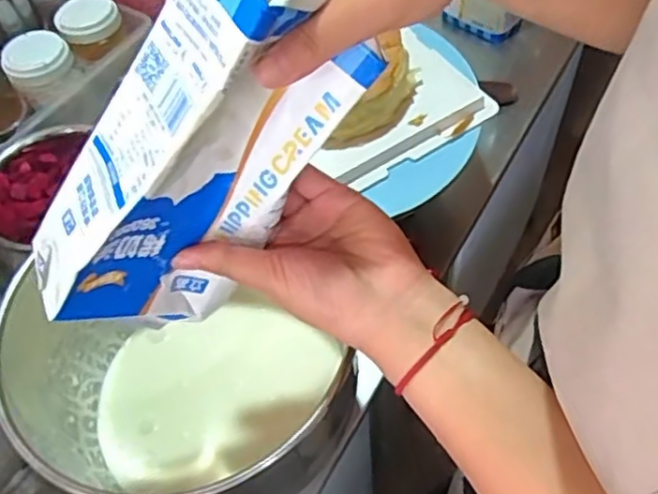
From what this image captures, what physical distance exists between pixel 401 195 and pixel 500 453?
29.6cm

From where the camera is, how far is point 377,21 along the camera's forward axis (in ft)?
0.932

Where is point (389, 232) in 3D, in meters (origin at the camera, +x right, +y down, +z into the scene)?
(0.034, -0.009, 0.372)

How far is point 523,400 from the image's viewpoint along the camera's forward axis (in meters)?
0.330

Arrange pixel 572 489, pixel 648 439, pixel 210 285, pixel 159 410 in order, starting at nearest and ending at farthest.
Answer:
pixel 648 439
pixel 572 489
pixel 210 285
pixel 159 410

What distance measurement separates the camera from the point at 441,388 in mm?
341

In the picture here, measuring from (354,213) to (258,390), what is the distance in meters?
0.238

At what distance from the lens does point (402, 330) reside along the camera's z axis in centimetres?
35.2

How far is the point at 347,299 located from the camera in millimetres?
355

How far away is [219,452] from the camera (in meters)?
0.539

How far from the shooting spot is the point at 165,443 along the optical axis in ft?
1.794

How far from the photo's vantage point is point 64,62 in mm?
745

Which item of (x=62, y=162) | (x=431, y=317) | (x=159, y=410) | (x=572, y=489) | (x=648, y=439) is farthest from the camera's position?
(x=62, y=162)

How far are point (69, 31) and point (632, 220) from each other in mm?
711

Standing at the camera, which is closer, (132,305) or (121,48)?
(132,305)

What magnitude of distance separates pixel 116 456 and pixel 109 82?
1.454ft

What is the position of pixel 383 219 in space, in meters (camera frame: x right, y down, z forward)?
(0.031, -0.016, 0.376)

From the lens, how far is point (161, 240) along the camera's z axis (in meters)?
0.359

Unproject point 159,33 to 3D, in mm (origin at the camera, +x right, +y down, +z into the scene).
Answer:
(-76, -97, 304)

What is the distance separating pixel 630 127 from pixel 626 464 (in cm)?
12.9

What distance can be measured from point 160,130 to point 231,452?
31.5 centimetres

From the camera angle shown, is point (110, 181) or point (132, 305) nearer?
point (110, 181)
